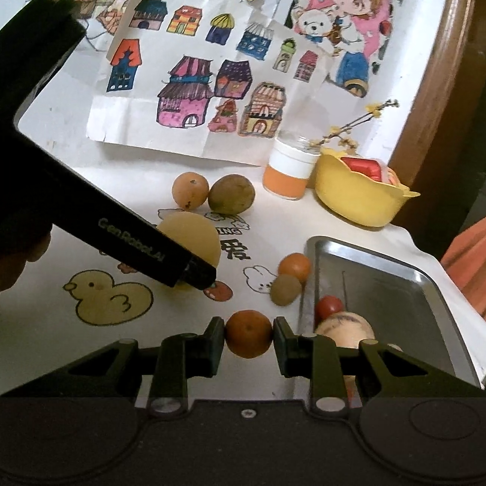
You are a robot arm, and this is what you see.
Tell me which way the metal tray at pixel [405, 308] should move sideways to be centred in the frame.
left

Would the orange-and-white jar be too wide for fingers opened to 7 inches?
nope

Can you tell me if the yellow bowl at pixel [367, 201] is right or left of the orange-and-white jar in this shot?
right

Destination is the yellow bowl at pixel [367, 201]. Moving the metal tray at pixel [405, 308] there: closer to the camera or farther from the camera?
farther

